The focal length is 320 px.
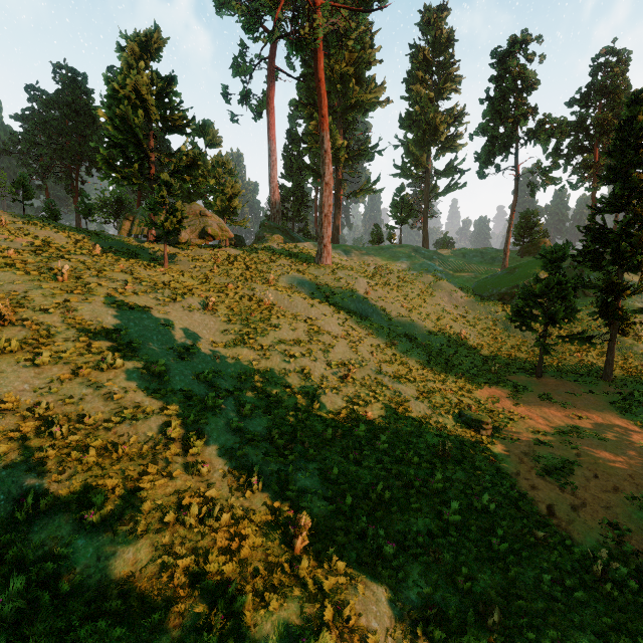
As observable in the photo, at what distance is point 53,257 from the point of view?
53.0 ft

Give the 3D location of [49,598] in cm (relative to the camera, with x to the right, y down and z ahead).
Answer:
(-432, 440, 511)

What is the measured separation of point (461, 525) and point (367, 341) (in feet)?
42.6

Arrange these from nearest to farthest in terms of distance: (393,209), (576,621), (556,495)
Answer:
(576,621) → (556,495) → (393,209)

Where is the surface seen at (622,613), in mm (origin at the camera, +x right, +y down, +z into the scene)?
(6972, 6762, 7449)

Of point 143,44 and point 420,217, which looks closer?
point 143,44

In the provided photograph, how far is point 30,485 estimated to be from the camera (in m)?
6.55

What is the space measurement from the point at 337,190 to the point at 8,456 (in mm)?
53754

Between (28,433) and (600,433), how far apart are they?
72.1ft

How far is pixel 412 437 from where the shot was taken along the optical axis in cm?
1328

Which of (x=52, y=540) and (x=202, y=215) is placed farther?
(x=202, y=215)

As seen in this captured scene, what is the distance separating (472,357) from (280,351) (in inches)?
593

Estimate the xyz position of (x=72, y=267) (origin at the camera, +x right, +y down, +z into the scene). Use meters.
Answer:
(-12.17, -2.63, 15.73)

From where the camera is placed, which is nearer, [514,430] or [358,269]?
[514,430]

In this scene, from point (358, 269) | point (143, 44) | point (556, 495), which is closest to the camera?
point (556, 495)

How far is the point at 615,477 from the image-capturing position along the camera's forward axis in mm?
12625

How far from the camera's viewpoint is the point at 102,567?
576cm

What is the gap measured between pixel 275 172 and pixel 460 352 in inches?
1417

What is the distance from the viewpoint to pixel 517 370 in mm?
22453

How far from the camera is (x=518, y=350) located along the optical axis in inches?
980

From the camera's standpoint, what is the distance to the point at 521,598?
295 inches

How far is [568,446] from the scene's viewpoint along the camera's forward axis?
48.0 ft

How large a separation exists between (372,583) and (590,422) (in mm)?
16016
